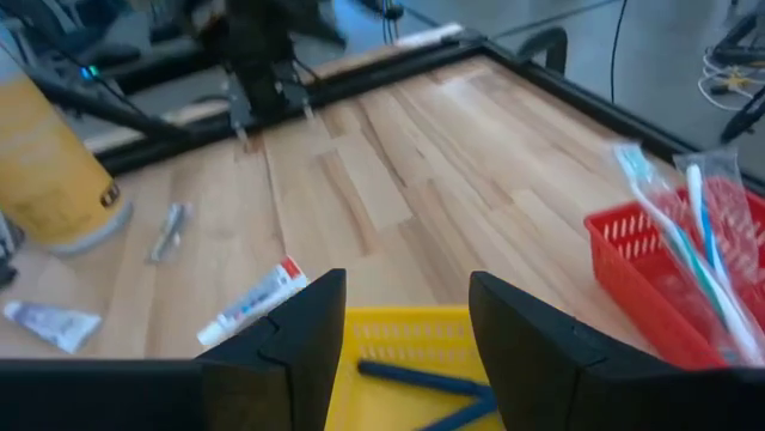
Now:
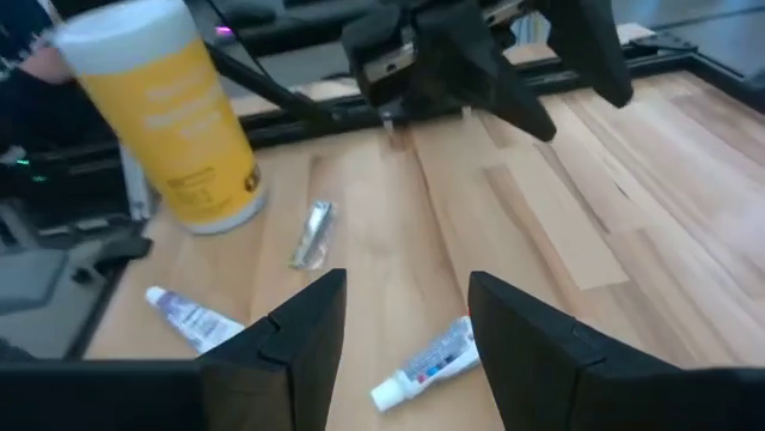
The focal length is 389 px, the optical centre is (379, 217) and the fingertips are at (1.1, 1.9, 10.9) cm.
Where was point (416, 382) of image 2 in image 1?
[232, 319]
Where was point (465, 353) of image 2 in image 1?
[275, 292]
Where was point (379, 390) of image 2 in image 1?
[203, 332]
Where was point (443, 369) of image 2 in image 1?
[256, 306]
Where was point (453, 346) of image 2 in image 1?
[266, 288]
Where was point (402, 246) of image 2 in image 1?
[244, 228]
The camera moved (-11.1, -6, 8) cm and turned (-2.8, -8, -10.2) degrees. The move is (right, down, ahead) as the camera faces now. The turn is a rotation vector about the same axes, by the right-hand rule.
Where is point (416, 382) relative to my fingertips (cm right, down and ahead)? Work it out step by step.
Same point in image 1: (232, 319)
Lens distortion: small
Corrected for the turn = (232, 319) rotated by (2.8, 8, 10.2) degrees = (279, 274)
Shift in x = 279 − 416 = -137 px
Pixels from centre = 279 − 379 = -100 px
Depth = (focal length × move right − pixels from centre × move ahead) / shift = (389 × (-11.1) − (-100) × 8) / (-137) = (-4317.9 − (-800)) / (-137) = -3517.9 / (-137) = 25.7 cm
Right of the camera = (x − centre x) × depth / focal length = (416 − 379) × 25.7 / 389 = 2.4 cm
Down from the camera = (y − centre y) × depth / focal length = (382 − 217) × 25.7 / 389 = 10.9 cm
Offset = (right, down, depth) − fingertips = (2.4, 10.9, 25.7) − (1.1, 1.9, 10.9) = (1.3, 9.0, 14.8) cm
Would the fingertips close on that exact spot? no
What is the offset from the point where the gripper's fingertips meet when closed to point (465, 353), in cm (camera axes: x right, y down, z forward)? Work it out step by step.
Same point in image 1: (275, 292)
Lens distortion: small
Corrected for the turn = (275, 292) rotated by (2.8, 8, 10.2) degrees = (322, 257)
Shift in x = 322 − 465 = -143 px
Pixels from centre = 322 − 379 = -57 px
Depth = (focal length × move right − pixels from centre × move ahead) / shift = (389 × (-11.1) − (-57) × 8) / (-143) = (-4317.9 − (-456)) / (-143) = -3861.9 / (-143) = 27.0 cm
Right of the camera = (x − centre x) × depth / focal length = (465 − 379) × 27.0 / 389 = 6.0 cm
Down from the camera = (y − centre y) × depth / focal length = (353 − 217) × 27.0 / 389 = 9.4 cm
Offset = (right, down, depth) − fingertips = (6.0, 9.4, 27.0) − (1.1, 1.9, 10.9) = (4.9, 7.5, 16.1) cm
Would the fingertips close on that exact spot? no
